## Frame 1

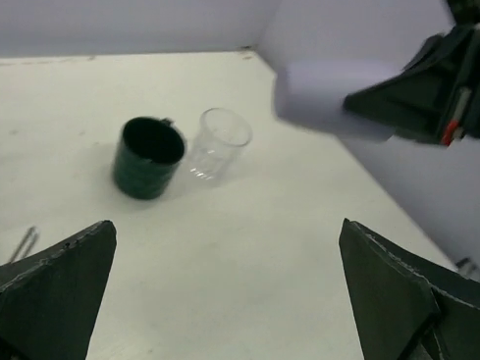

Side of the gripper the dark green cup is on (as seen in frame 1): left
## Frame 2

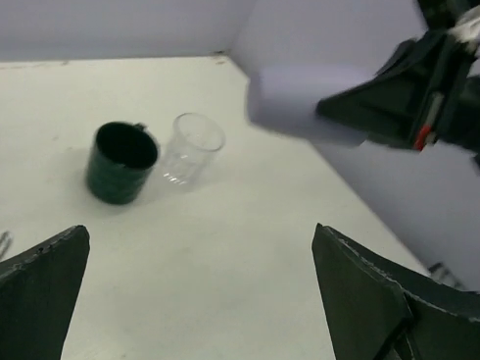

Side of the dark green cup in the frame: left.
